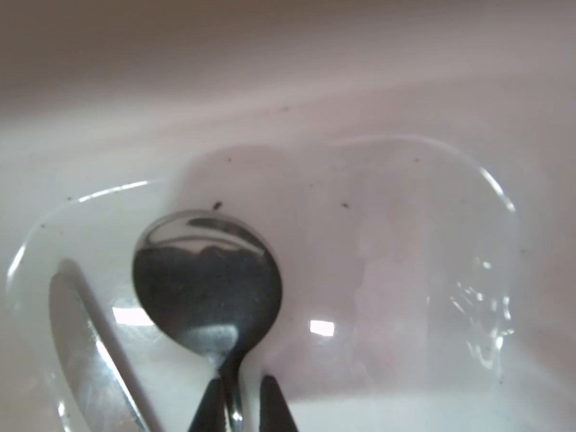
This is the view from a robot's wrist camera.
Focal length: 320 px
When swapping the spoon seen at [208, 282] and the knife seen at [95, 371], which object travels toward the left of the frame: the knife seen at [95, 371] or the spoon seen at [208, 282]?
the spoon
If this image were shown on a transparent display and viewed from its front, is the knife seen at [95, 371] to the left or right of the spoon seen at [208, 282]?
left
